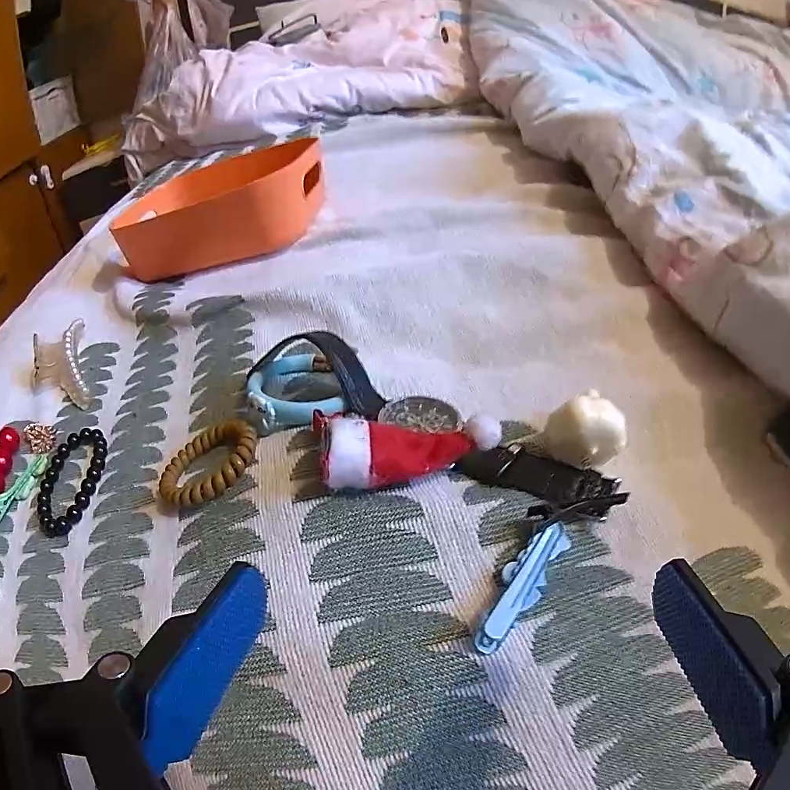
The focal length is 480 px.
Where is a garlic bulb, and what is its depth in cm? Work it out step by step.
Position in the image: (583, 435)
Edge pixels: (554, 458), (617, 407)
Span in pixels = sqrt((617 - 554)**2 + (458 - 407)**2) = 81 px
True span ~ 3.3 cm
Distance = focal length * true span / span in pixels = 480 * 3.3 / 81 = 19.6 cm
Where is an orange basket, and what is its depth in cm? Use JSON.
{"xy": [241, 206], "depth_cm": 31.8}
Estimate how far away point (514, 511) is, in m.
0.186
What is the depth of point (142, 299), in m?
0.324
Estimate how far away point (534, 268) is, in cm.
31.8
